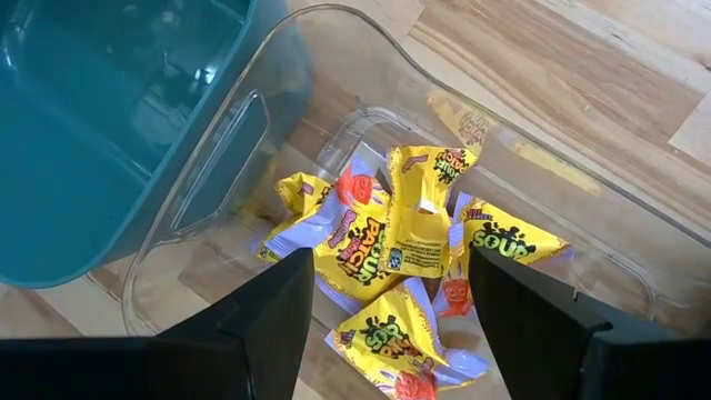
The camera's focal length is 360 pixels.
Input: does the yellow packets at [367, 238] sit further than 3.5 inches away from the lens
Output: yes
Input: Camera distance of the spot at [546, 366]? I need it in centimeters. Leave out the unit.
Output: 7.0
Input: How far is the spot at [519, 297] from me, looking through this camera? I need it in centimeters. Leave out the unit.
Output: 7.8
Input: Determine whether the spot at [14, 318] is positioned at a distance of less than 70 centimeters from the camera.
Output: yes
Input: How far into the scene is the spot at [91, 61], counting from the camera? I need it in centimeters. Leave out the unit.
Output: 28.2
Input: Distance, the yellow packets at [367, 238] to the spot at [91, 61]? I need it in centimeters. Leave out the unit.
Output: 26.3
